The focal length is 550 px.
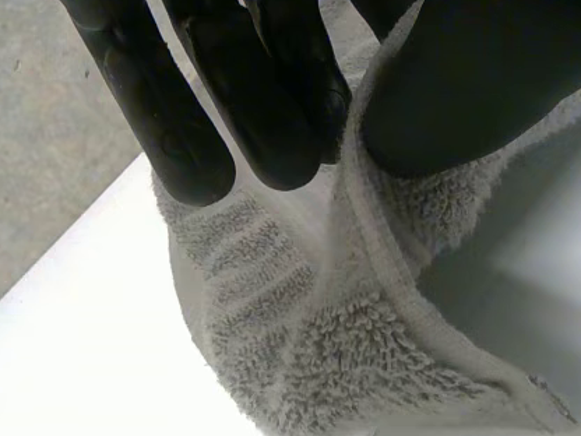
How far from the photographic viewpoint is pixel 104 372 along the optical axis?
348 millimetres

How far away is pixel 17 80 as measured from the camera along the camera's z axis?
0.59 meters

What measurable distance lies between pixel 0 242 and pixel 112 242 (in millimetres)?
192

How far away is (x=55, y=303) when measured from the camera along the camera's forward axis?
499 mm

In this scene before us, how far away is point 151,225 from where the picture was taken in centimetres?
46.7

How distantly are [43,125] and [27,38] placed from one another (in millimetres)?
90

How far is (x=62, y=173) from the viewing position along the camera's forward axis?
63.1cm

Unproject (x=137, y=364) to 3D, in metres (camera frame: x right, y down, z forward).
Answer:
(-0.086, 0.083, 0.325)

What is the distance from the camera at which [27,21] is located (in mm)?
580

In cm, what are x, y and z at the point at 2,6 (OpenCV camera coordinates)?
(-28.7, -21.2, 56.8)

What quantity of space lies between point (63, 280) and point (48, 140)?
0.17 meters

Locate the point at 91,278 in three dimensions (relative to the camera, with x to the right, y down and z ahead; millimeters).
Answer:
(-165, 50, 480)

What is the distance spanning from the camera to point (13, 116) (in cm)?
59.8

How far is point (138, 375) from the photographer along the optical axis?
1.037ft

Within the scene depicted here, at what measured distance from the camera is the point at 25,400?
15.88 inches
